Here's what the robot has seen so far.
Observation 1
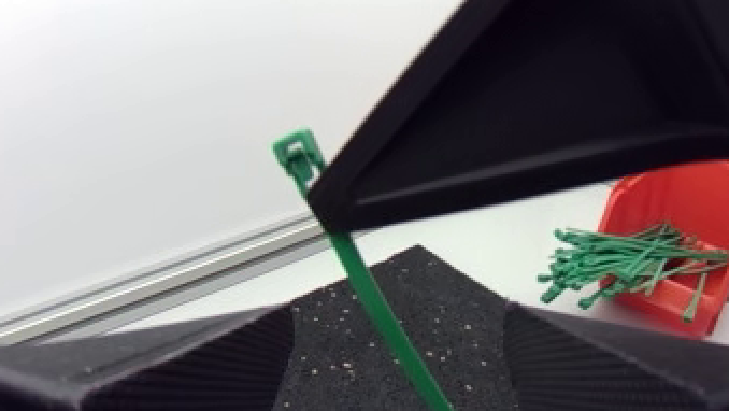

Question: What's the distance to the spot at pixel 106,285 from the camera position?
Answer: 0.480 m.

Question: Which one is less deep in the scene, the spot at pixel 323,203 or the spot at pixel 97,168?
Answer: The spot at pixel 323,203.

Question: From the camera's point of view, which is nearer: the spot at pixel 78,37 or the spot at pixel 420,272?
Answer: The spot at pixel 78,37.

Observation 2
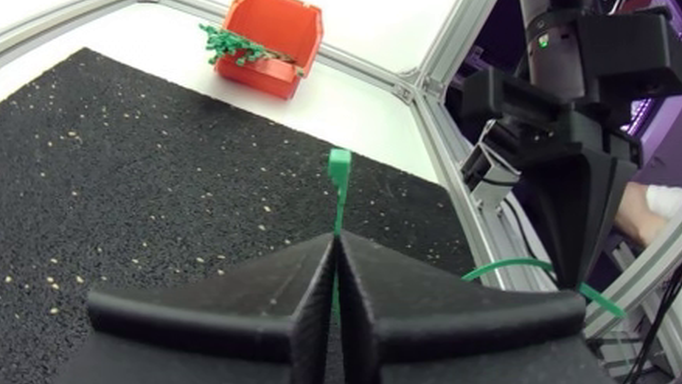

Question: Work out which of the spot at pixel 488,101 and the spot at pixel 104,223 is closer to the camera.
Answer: The spot at pixel 488,101.

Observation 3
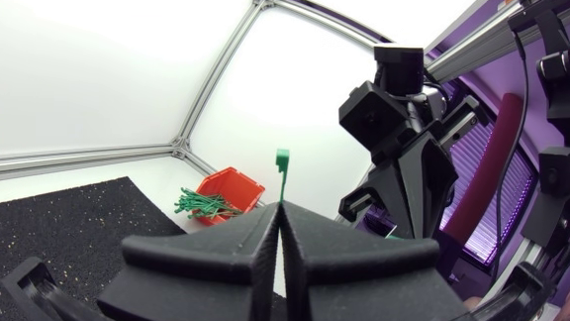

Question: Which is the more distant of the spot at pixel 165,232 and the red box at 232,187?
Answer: The red box at 232,187.

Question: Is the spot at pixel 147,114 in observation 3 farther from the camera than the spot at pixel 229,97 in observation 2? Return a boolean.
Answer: True

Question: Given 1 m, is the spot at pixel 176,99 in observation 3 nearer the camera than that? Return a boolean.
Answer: True

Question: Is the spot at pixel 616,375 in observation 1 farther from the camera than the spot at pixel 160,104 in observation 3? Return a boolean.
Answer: False

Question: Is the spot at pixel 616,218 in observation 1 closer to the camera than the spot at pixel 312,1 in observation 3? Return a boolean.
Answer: True

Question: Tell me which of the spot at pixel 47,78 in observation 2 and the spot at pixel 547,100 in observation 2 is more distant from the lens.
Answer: The spot at pixel 47,78 in observation 2.

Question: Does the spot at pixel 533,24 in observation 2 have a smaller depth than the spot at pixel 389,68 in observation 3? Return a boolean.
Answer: True

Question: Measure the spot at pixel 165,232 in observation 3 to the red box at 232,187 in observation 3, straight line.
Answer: 0.321 m.

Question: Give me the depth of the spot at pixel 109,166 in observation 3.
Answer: 0.509 m.

